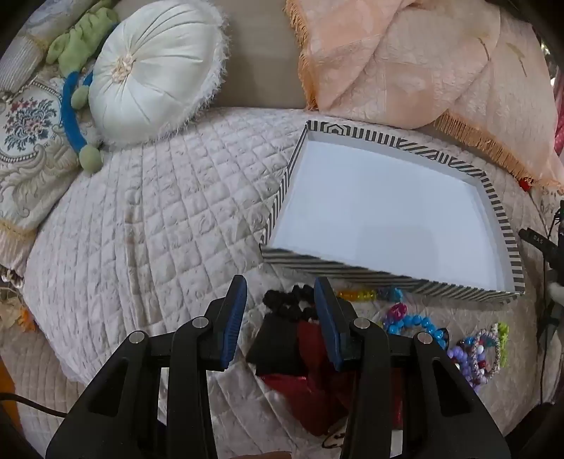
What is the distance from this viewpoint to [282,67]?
14.69 inches

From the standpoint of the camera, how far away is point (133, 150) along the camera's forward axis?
1.187ft

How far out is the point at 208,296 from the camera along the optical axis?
19.2 centimetres

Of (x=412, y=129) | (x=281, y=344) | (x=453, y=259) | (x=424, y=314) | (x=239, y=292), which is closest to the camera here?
(x=239, y=292)

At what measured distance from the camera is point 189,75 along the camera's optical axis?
0.962 ft

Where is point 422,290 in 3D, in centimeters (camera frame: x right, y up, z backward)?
(13.4, -5.4, -16.6)

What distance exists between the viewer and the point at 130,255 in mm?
214

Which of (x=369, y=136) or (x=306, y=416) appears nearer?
(x=306, y=416)

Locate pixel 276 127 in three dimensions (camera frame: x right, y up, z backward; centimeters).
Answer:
(-0.4, 18.6, -36.0)

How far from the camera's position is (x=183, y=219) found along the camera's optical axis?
25.0cm

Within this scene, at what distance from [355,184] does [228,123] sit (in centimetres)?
28.0

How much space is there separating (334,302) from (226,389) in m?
0.129

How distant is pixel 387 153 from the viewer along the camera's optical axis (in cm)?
29.6

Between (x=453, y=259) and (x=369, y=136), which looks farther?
(x=369, y=136)

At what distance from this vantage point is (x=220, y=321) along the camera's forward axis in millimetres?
80

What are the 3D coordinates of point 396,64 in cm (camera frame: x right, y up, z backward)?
(22.0, 31.4, -27.3)

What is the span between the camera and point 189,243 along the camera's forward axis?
23.0cm

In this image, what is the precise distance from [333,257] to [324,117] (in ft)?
1.016

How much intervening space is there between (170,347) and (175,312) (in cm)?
13.3

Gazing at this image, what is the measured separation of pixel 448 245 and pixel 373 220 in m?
0.106

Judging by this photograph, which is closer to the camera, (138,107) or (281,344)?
(281,344)

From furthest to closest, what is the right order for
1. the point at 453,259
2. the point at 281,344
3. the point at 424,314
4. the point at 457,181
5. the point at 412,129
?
1. the point at 412,129
2. the point at 457,181
3. the point at 453,259
4. the point at 424,314
5. the point at 281,344
